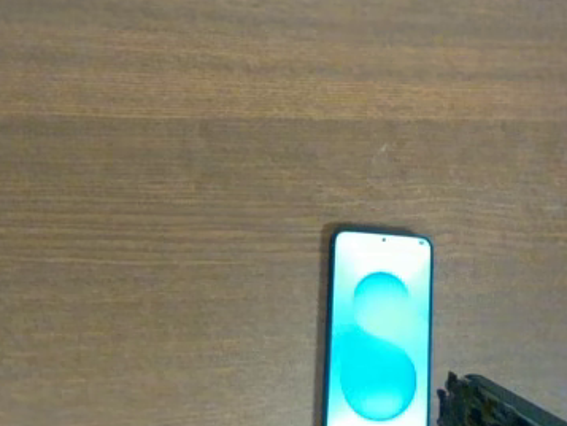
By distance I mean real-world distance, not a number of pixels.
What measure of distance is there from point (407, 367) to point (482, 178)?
0.159m

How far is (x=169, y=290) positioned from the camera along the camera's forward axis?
13.72 inches

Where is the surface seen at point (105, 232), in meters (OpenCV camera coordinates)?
(-0.123, 0.014, 0.343)

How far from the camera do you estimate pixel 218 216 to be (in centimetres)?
36.5

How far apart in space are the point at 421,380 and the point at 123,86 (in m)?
0.298

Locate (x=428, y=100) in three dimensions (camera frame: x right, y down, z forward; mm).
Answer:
(111, -88, 423)

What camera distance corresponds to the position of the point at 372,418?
1.197ft

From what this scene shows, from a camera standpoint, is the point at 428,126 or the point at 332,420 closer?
the point at 332,420

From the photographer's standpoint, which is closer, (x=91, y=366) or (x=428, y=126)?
(x=91, y=366)

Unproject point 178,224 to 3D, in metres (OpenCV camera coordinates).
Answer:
(-0.074, 0.008, 0.357)

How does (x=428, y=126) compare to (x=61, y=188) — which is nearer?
(x=61, y=188)

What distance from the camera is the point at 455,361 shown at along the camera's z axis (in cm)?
39.6

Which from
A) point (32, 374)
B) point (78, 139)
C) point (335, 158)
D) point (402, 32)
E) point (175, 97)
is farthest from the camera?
point (402, 32)

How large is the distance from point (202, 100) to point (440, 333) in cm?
24.5

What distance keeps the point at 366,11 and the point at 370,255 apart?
0.635 feet

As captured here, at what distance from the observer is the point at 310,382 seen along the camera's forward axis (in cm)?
36.6

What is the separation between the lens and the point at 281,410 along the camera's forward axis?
35.7 centimetres

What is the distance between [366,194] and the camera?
39.7 centimetres

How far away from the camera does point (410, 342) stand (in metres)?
0.380

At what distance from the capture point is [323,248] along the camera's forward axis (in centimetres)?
38.2

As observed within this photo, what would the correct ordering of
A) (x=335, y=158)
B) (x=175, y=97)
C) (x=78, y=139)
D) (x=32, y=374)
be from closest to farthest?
(x=32, y=374) → (x=78, y=139) → (x=175, y=97) → (x=335, y=158)

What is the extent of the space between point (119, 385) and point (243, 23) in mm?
277

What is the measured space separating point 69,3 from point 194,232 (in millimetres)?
191
